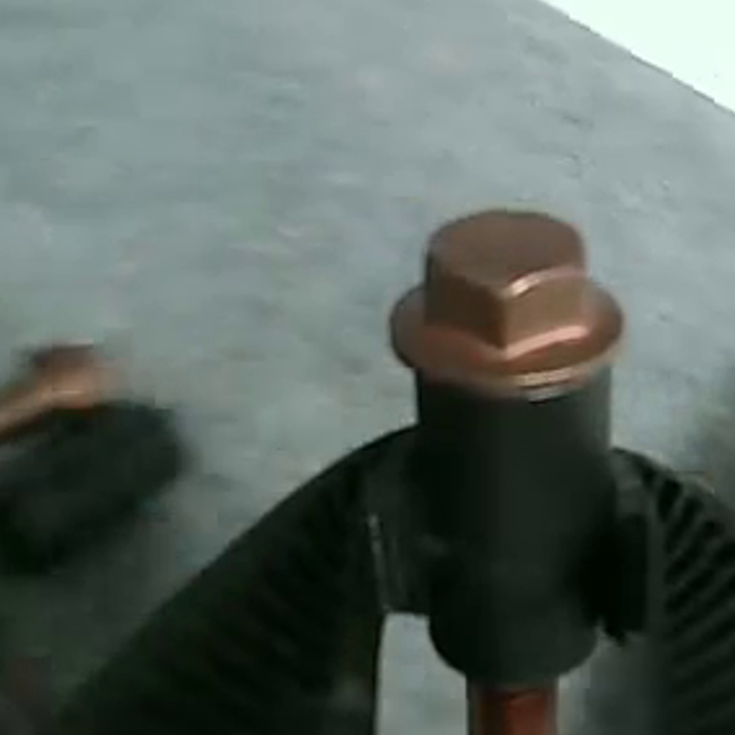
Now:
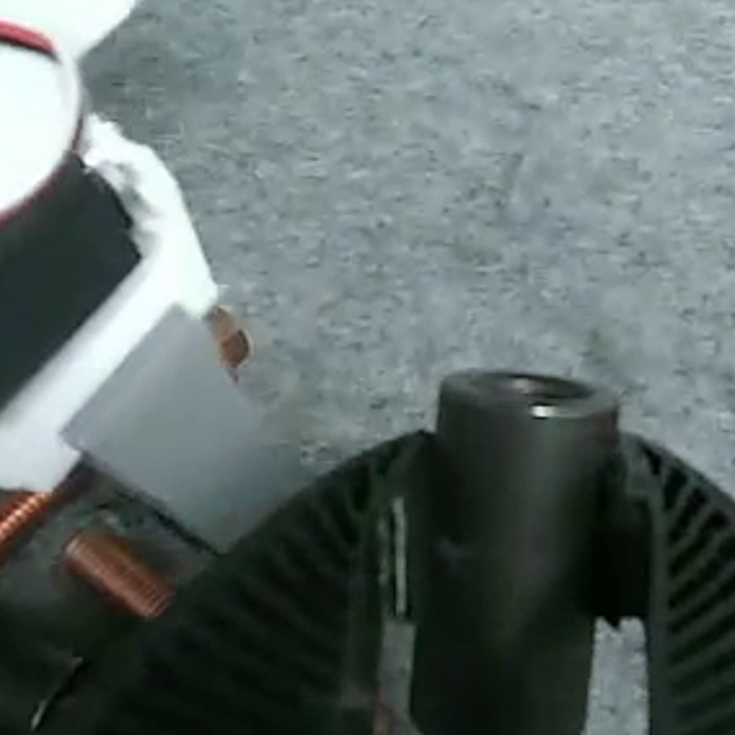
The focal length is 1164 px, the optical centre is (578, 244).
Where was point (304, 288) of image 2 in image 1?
[193, 345]
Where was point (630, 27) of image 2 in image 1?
[555, 190]
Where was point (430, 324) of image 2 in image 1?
[306, 417]
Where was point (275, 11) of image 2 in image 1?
[231, 66]
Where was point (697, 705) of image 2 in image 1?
on the gripper
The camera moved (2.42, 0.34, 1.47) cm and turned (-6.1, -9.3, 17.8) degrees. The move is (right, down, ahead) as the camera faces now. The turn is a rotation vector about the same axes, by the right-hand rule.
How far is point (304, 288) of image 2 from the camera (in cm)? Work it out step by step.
Match in image 1: (193, 345)
Lens distortion: small
With the camera's turn undone = (193, 345) rotated by (6.1, 9.3, -17.8) degrees = (421, 300)
Disparity in x = 421 − 304 = 117 px
Pixels from centre = 421 − 578 = -157 px
Depth = (focal length × move right − pixels from centre × move ahead) / disparity = (1164 × 2.42 − (-157) × 1.47) / 117 = (2816.88 − (-230.79)) / 117 = 3047.67 / 117 = 26.0 cm
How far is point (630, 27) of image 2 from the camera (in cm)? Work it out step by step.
Match in image 1: (555, 190)
Lens distortion: small
With the camera's turn undone = (555, 190) rotated by (6.1, 9.3, -17.8) degrees = (708, 46)
Disparity in x = 708 − 630 = 78 px
Pixels from centre = 708 − 578 = 130 px
Depth = (focal length × move right − pixels from centre × move ahead) / disparity = (1164 × 2.42 − 130 × 1.47) / 78 = (2816.88 − 191.1) / 78 = 2625.78 / 78 = 33.7 cm
